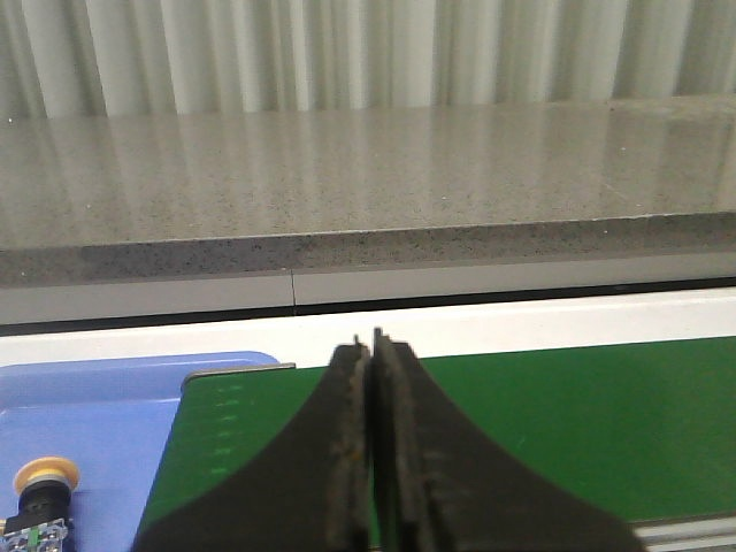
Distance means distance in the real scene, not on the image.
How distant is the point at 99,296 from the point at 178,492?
1.084 ft

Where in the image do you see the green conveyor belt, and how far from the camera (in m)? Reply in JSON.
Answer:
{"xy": [552, 424], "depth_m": 0.346}

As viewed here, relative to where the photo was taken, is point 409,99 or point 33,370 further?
point 409,99

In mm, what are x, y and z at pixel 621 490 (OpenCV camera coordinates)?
(133, 127, 300)

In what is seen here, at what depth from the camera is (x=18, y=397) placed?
1.534 feet

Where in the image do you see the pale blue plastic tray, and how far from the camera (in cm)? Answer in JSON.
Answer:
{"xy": [127, 391], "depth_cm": 47.4}

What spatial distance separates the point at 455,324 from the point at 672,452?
10.08 inches

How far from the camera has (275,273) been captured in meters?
0.579

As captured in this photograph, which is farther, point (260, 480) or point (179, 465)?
point (179, 465)

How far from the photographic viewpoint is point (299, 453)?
7.5 cm

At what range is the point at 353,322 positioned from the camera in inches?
22.48

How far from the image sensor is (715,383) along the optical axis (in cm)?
37.0

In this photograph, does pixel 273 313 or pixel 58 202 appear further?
pixel 58 202

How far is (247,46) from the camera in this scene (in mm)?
1001

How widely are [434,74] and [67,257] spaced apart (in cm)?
72.1

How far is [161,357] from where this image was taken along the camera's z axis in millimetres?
482

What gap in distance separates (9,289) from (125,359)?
0.589 ft

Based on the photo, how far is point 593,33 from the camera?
40.03 inches

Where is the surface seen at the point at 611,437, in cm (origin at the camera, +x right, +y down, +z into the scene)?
(14.2, 11.0, 33.4)
